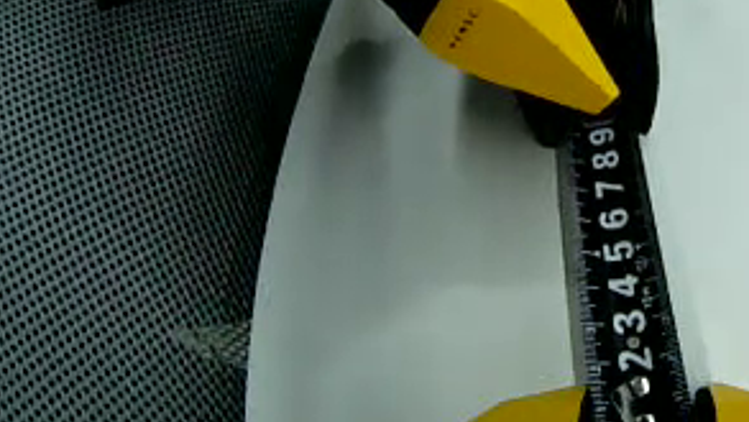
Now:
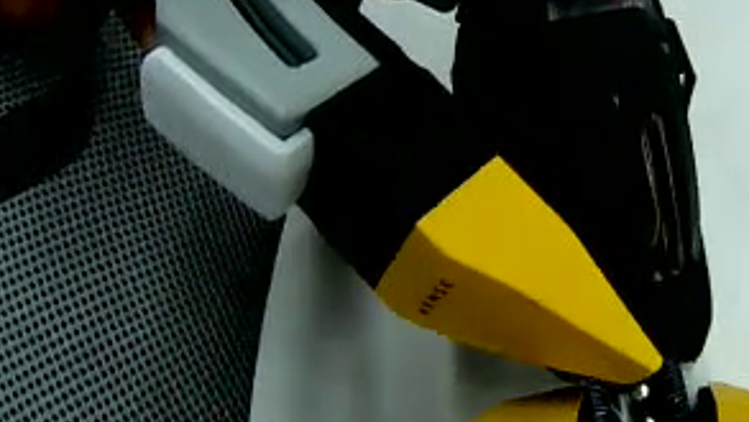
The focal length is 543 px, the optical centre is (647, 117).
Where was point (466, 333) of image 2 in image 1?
[480, 66]
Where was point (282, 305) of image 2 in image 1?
[307, 122]
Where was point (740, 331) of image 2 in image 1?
[693, 123]
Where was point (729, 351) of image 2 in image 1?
[683, 138]
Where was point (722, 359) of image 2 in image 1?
[677, 143]
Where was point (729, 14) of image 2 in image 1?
out of view
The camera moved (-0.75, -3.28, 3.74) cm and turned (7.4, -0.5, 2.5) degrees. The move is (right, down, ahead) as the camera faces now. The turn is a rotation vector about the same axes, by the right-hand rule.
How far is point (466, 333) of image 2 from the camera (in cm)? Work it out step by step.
Same point in image 1: (480, 66)
Lens distortion: too large to triangulate
Estimated depth ≈ 8.2 cm
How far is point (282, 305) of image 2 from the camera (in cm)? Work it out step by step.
Same point in image 1: (307, 122)
Lens distortion: too large to triangulate
Estimated depth ≈ 14.6 cm
